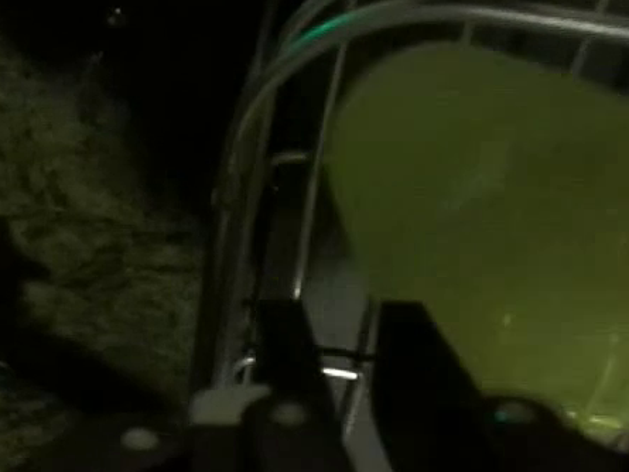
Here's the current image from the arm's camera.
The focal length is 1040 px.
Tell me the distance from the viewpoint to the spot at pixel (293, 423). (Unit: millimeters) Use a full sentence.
The spot at pixel (293, 423) appears at a camera distance of 126 millimeters.
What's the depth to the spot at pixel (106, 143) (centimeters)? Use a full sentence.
The estimated depth of the spot at pixel (106, 143) from the camera is 37.7 centimeters.
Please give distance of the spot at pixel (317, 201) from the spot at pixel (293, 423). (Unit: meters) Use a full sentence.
The spot at pixel (293, 423) lies at a distance from the spot at pixel (317, 201) of about 0.202 meters.
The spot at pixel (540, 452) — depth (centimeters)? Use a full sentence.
In camera coordinates, the spot at pixel (540, 452) has a depth of 12.4 centimeters.
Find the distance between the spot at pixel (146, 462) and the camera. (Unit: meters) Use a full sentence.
The camera sees the spot at pixel (146, 462) at a depth of 0.114 meters.
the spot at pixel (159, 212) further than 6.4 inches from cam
Yes.
